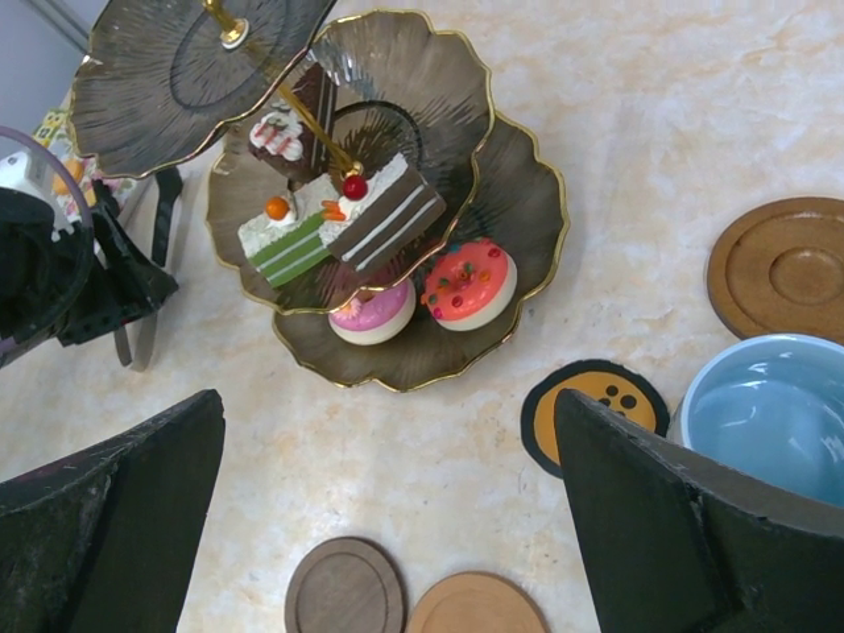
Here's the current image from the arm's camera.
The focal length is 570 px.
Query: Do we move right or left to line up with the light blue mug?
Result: right
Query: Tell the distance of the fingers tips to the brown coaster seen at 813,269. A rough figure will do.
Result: 33cm
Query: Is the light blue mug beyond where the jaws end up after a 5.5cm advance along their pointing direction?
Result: yes
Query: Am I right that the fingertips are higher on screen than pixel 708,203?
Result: no
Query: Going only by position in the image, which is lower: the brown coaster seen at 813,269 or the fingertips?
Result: the fingertips
